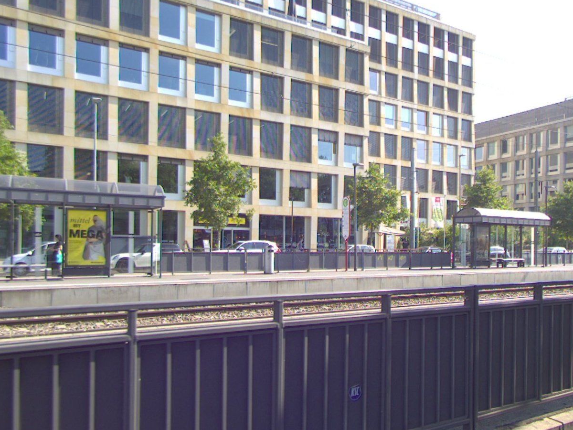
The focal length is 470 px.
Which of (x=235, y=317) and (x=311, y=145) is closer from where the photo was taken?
(x=235, y=317)

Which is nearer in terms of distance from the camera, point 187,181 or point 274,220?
point 187,181

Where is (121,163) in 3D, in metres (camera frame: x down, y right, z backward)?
(-7.16, -23.83, -70.11)

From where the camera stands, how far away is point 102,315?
9.77m

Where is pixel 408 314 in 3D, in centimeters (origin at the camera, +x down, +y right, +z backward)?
(147, 187, -705)

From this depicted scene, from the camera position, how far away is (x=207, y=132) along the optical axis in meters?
36.9

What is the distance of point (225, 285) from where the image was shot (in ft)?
44.3

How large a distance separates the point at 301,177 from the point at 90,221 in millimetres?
26410

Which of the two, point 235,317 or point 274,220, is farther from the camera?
point 274,220

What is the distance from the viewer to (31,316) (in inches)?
361

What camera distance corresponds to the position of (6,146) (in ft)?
81.9

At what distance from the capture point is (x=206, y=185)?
28811mm

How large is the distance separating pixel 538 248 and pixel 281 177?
2038 cm

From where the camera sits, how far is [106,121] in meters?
33.4

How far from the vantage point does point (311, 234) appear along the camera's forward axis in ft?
134

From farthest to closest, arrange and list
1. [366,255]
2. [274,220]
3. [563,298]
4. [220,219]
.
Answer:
[274,220] → [220,219] → [366,255] → [563,298]

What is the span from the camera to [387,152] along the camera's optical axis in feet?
195

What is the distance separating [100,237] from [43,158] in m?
19.1

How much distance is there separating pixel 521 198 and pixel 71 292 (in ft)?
246

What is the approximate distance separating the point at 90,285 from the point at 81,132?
23936mm

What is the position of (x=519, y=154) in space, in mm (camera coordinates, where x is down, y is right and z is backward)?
(-9324, 37353, -73744)

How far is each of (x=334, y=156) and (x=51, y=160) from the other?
2249cm

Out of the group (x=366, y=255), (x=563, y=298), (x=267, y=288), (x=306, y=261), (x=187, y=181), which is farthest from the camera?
(x=187, y=181)
